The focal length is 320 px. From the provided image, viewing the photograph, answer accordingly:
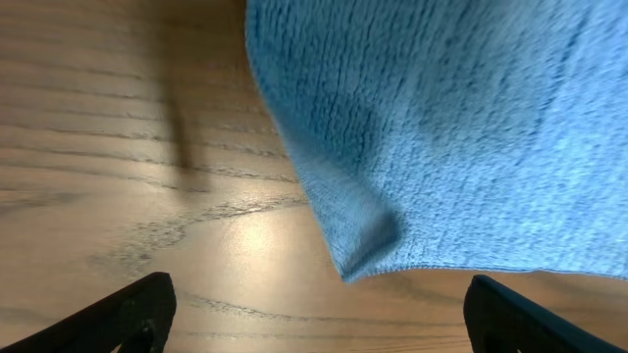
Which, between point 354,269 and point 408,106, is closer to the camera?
point 408,106

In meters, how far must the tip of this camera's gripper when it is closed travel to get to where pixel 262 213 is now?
0.047

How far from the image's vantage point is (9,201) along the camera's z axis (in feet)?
0.367

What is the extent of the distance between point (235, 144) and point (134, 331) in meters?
0.066

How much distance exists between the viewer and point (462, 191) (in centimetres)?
14.2

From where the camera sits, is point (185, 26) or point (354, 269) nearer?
point (185, 26)

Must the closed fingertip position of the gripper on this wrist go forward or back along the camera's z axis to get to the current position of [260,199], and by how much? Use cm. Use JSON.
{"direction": "forward", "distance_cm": 3.4}

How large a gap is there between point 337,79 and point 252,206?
0.060 metres

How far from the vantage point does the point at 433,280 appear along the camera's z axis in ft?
0.549

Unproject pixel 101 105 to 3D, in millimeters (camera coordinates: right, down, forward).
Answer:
(-71, -24, 104)

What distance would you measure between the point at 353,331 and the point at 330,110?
124mm

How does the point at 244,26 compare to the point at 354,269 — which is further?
the point at 354,269

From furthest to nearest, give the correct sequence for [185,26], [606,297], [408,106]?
[606,297] > [408,106] > [185,26]

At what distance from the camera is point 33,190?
11.2 centimetres

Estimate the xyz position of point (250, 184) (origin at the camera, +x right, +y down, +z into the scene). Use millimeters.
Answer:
(-26, 3, 126)

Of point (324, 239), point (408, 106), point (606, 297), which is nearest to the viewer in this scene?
point (408, 106)

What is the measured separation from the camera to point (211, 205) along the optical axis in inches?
5.00

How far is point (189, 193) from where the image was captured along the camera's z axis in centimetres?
12.3

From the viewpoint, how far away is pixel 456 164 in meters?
0.135

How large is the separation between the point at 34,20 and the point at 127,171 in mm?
51

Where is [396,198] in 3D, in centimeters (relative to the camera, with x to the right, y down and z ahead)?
(3.5, 0.9, 13.9)

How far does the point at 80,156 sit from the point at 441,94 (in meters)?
0.132

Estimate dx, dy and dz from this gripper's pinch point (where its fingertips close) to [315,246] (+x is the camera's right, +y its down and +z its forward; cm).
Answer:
(0.1, -0.2, 4.9)

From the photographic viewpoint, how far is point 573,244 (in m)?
0.170

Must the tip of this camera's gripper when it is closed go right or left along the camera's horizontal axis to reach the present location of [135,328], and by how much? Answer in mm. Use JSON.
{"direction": "left", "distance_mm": 43}

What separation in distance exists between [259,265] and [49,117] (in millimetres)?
95

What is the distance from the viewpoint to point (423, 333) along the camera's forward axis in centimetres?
18.5
